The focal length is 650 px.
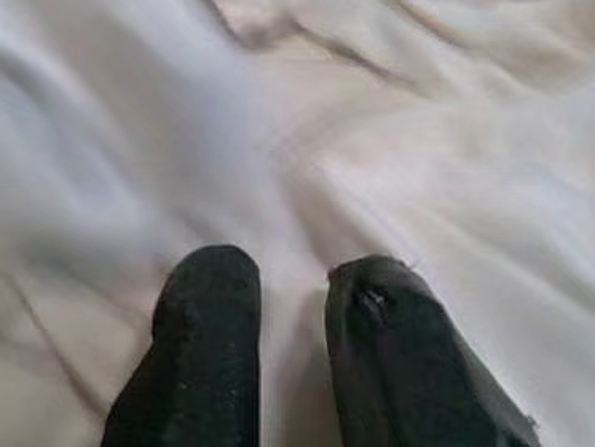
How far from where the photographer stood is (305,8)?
33.0 centimetres

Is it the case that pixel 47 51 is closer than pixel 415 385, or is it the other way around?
pixel 415 385

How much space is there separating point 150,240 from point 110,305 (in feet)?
0.042

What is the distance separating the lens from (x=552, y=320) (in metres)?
0.113

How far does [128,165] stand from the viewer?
0.104 metres

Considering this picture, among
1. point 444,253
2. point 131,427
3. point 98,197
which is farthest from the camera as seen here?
point 444,253

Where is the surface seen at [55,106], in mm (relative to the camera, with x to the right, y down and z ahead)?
(-38, -19, 100)

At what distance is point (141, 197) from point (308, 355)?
0.037 m

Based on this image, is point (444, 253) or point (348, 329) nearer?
point (348, 329)

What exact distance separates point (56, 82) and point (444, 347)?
0.071m

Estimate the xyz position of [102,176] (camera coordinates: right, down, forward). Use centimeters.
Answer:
(-3.1, -0.7, 10.1)

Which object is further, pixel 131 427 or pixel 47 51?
pixel 47 51

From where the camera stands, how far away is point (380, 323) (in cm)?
7.6

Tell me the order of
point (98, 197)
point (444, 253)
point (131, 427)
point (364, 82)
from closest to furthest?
1. point (131, 427)
2. point (98, 197)
3. point (444, 253)
4. point (364, 82)

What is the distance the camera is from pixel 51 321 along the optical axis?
0.102 metres

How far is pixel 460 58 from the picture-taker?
0.263 meters

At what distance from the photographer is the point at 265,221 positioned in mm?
123

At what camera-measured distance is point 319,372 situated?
0.099 metres

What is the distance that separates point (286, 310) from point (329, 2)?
25.5 cm

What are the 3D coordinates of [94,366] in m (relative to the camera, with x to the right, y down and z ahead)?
(-0.033, 0.023, 0.103)

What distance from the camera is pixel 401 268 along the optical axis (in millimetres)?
87
